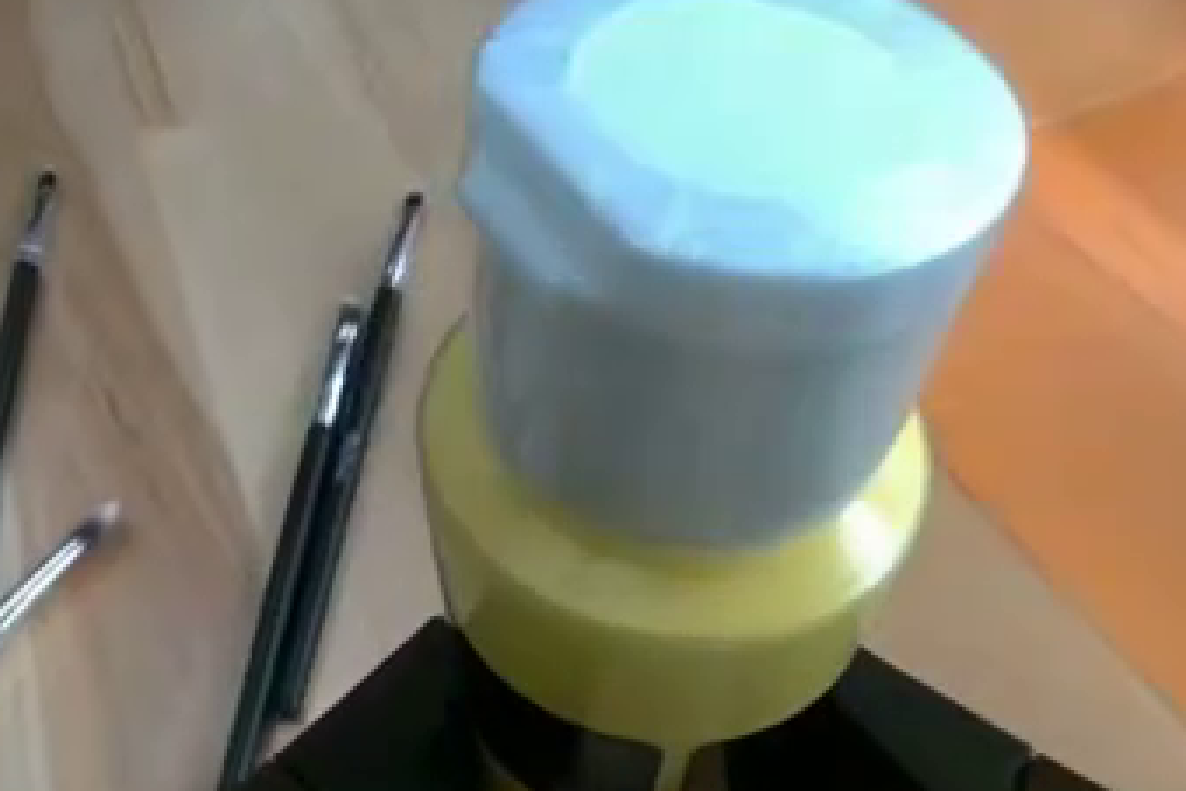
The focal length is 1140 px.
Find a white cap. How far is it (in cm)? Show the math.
Pixel: (746, 173)
Opposite edges: (473, 125), (931, 350)
Apparent span = √((931 - 473)² + (350 - 125)²) = 510 px
Physical span ≈ 2.4 cm
Depth = focal length · physical span / apparent span = 1140 · 2.4 / 510 = 5.4 cm
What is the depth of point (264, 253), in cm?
27.5
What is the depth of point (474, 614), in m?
0.071
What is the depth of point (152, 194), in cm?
29.2
